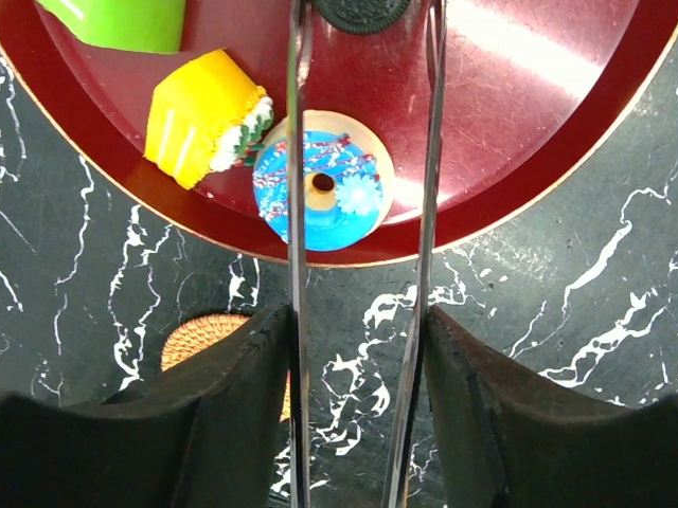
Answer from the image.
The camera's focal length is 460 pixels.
Q: which one is more distant the point at (70,343) or the yellow cake slice near (197,122)
A. the yellow cake slice near (197,122)
B. the point at (70,343)
A: B
Q: 3 cm — is the point at (184,443) closer than that to the camera?
A. Yes
B. No
A: B
Q: How do the point at (390,379) and the point at (473,76) compare, which is closer to the camera?
A. the point at (390,379)
B. the point at (473,76)
A: B
Q: Distance from camera: which is greater, the point at (447,376) or the point at (588,171)?
A. the point at (447,376)
B. the point at (588,171)
A: B
Q: How far is the point at (176,325) from me, looking through this camera?
A. 30.4 cm
B. 6.9 cm
C. 14.5 cm
A: A
Q: If you stretched a string from the point at (473,76) straight to the yellow cake slice near (197,122), how long would it be?
A. 6.4 cm
B. 12.7 cm
A: B
Q: What distance separates the point at (176,325) from the point at (390,379)?
A. 2.0 cm
B. 14.6 cm
C. 7.6 cm
D. 3.9 cm
A: B
